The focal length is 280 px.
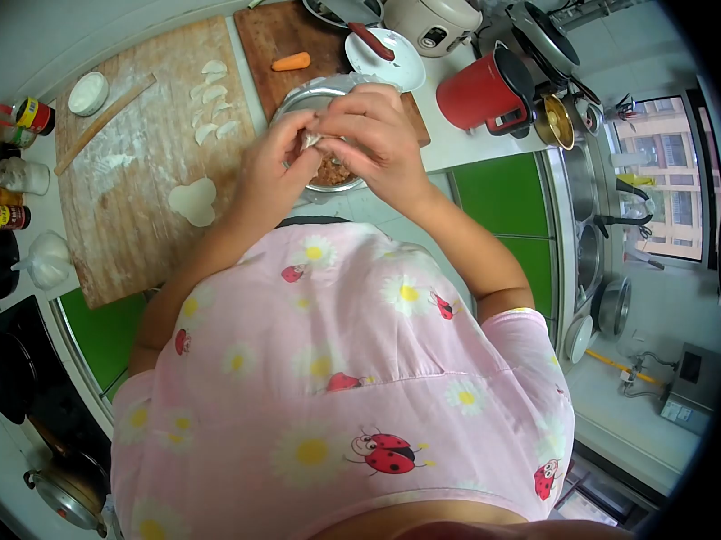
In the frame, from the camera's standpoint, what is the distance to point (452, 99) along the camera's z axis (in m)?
0.562

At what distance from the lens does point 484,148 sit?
0.648 m

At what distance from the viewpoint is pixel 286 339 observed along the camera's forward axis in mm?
212

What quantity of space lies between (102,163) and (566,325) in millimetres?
1540

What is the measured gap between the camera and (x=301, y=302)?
271 millimetres

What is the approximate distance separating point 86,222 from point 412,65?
2.653 feet

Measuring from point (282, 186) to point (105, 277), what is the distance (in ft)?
1.581

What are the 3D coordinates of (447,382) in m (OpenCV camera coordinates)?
(0.070, 0.087, 0.196)

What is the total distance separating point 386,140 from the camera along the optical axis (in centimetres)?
19.9

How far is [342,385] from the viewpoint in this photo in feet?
0.618

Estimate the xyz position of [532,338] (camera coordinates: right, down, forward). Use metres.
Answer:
(0.187, 0.073, 0.247)

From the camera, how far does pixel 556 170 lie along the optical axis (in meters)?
0.775

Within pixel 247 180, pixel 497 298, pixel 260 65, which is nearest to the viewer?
pixel 247 180

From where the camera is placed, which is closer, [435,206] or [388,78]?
[435,206]

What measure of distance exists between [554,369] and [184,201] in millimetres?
603

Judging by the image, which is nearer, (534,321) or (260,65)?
(534,321)

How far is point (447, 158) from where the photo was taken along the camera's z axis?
2.040ft

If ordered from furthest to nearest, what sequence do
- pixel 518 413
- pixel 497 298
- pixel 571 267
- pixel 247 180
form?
pixel 571 267, pixel 497 298, pixel 247 180, pixel 518 413

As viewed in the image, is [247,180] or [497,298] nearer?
[247,180]

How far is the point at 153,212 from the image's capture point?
408 millimetres

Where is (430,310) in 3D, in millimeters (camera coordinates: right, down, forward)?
(67, 39, 256)

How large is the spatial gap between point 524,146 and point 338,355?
881 millimetres

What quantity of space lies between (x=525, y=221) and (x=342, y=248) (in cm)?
242.9
